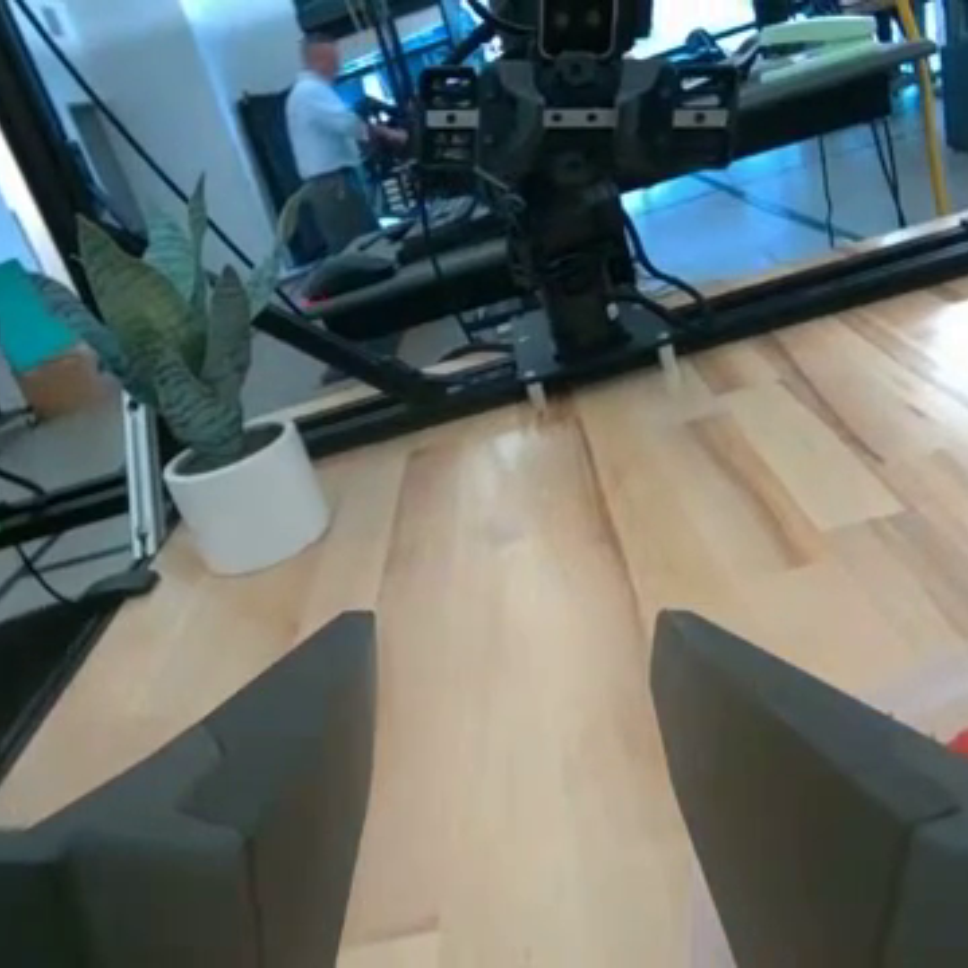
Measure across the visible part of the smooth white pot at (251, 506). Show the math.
Real span ≈ 8.9 cm
Edges: (186, 526), (313, 473)
Span in pixels = sqrt((313 - 186)^2 + (526 - 473)^2) = 138 px
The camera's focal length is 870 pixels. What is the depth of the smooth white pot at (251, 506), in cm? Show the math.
Distance = focal length * real span / span in pixels = 870 * 8.9 / 138 = 56.1 cm
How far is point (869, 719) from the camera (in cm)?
7.5
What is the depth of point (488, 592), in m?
0.46
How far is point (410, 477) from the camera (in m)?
0.64
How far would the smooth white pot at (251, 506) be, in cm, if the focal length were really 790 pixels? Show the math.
Distance = focal length * real span / span in pixels = 790 * 8.9 / 138 = 50.9 cm
